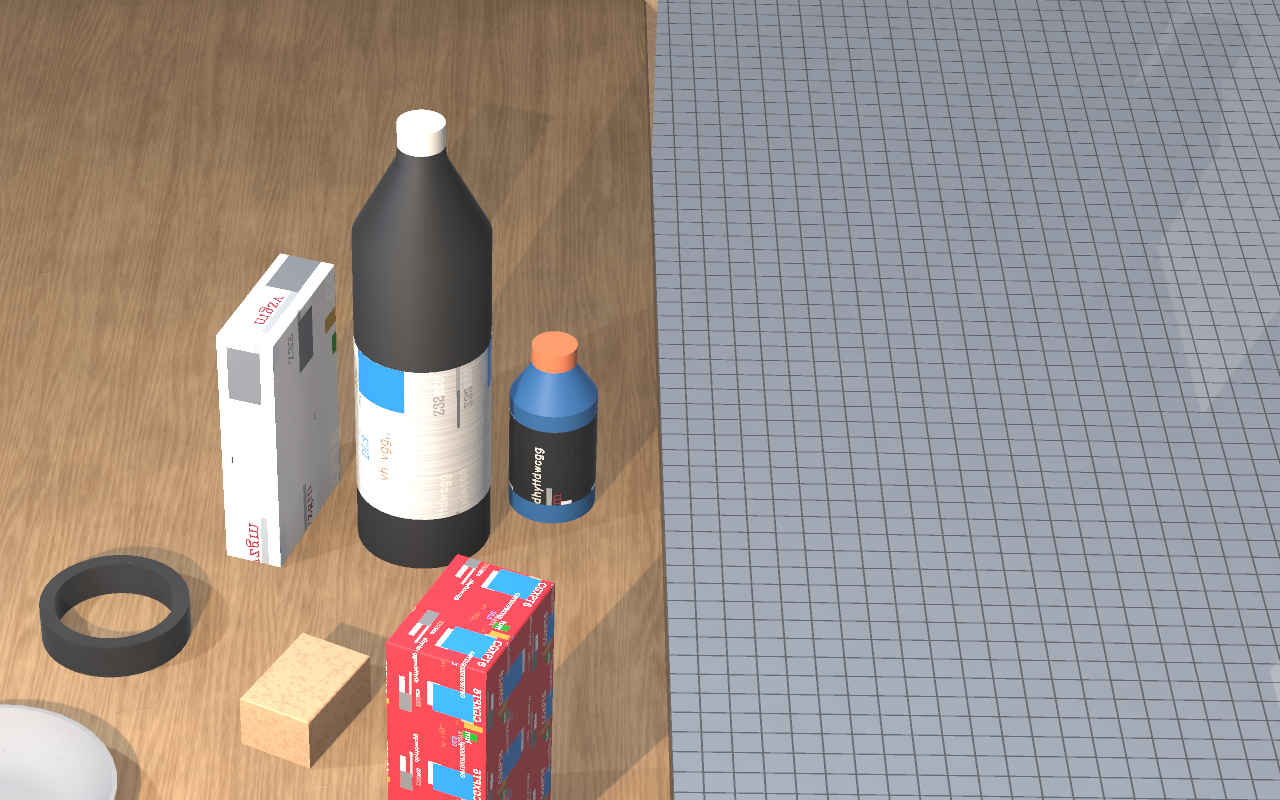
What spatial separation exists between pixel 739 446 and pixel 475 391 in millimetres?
1273

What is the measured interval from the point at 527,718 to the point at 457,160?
2.602ft

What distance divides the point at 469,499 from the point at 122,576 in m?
0.23

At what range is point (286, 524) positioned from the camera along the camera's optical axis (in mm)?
2172

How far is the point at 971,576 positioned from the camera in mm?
3214

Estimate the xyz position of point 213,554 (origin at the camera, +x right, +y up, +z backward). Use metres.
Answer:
(-0.280, -0.101, -2.189)

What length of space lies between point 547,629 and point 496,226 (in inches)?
26.82

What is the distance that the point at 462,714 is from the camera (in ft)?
6.08

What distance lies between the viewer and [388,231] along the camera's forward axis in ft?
6.73

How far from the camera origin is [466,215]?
2.06 metres

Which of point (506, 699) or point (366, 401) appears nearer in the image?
point (506, 699)

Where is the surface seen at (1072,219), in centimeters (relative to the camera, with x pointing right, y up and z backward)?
(48.7, 20.3, -376.0)

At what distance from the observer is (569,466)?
7.231 feet

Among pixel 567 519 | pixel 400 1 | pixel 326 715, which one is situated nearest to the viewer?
pixel 326 715

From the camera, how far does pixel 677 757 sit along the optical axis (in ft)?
9.79

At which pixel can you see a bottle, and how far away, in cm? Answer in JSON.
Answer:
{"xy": [422, 356], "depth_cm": 208.8}

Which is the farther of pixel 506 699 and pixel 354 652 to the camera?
pixel 354 652

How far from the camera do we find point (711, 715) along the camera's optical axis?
3.03 meters
